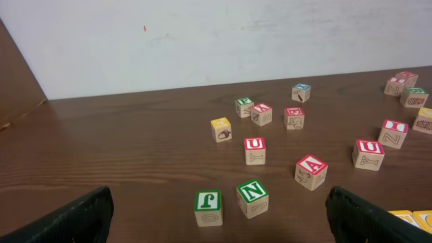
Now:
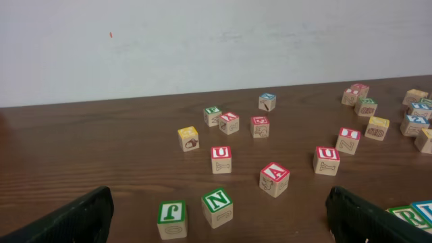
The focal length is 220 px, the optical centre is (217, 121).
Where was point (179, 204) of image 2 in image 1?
[215, 194]
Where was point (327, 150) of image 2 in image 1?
[369, 143]
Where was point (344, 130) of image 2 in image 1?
[389, 122]
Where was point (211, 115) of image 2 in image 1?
[243, 106]
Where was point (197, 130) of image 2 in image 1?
[229, 121]
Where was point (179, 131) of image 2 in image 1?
[212, 122]
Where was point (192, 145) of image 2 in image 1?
[225, 136]
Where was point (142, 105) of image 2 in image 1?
[174, 97]
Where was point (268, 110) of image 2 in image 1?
[302, 101]
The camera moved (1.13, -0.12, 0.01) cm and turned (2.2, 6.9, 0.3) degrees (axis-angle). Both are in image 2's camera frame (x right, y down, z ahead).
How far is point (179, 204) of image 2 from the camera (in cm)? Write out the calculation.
Same point in image 1: (215, 194)
Lens distortion: small
With the camera's turn undone = (215, 194) rotated by (-2.2, -6.9, -0.3) degrees = (189, 204)
Disparity in x = 189 - 179 = 10 px
Pixels from centre = 189 - 217 = -28 px
Depth = (focal length · move right - pixels from centre · move ahead) / disparity = (220 · 1.13 - (-28) · 0.01) / 10 = (248.6 - (-0.28)) / 10 = 248.88 / 10 = 24.9 cm
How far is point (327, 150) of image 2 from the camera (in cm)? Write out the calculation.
Same point in image 1: (369, 143)
Lens distortion: small
With the camera's turn undone = (369, 143) rotated by (-2.2, -6.9, -0.3) degrees = (333, 149)
Disparity in x = 333 - 327 = 6 px, too small to triangulate
Depth by eye ≈ 33.2 cm
